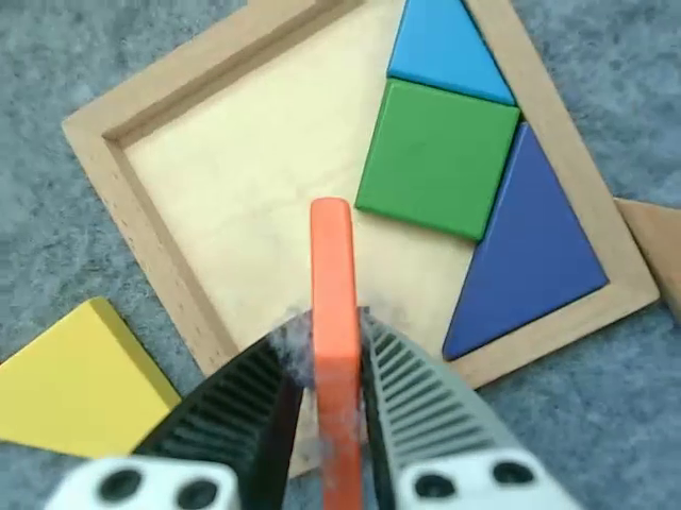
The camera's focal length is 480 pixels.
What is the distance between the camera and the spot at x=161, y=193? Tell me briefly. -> Depth: 13.7 centimetres.
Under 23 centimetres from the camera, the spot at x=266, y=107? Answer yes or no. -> Yes.
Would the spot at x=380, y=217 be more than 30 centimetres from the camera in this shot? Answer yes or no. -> No.
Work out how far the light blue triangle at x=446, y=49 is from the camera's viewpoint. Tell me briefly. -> Around 12.1 centimetres.
